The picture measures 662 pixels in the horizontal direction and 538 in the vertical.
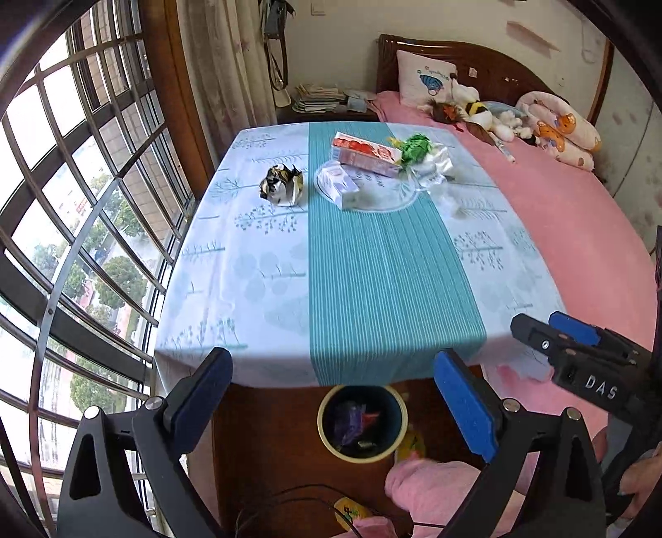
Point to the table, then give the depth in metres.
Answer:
(372, 269), 0.348 metres

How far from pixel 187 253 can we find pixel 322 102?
1.18 metres

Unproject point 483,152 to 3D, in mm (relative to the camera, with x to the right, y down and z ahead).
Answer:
(664, -552, 859)

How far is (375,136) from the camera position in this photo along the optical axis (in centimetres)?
59.2

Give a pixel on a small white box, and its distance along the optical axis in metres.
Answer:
(340, 185), 0.402 metres

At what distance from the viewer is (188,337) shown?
29.1cm

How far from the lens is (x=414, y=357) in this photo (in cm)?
30.0

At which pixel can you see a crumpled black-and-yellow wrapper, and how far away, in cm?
(282, 186), 40.1 cm

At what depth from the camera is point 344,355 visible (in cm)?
28.6

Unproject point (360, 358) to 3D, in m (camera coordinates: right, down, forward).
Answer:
(0.036, 0.093, 0.291)

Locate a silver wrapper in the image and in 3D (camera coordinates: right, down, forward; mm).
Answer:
(435,166), at (199, -215, 420)

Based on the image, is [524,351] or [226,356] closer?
[226,356]

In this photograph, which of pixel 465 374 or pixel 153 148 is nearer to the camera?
pixel 465 374

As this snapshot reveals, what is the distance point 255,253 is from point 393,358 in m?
0.24

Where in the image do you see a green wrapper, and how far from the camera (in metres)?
(415, 150), 0.445 metres

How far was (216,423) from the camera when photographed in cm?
78.1

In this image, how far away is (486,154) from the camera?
33.66 inches

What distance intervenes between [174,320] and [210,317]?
0.194 ft

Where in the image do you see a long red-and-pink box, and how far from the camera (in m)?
[368,154], 0.438 m

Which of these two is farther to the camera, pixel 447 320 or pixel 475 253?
pixel 475 253

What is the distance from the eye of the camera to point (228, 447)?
0.74m

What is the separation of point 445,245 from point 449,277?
0.06 m

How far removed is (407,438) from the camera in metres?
0.74
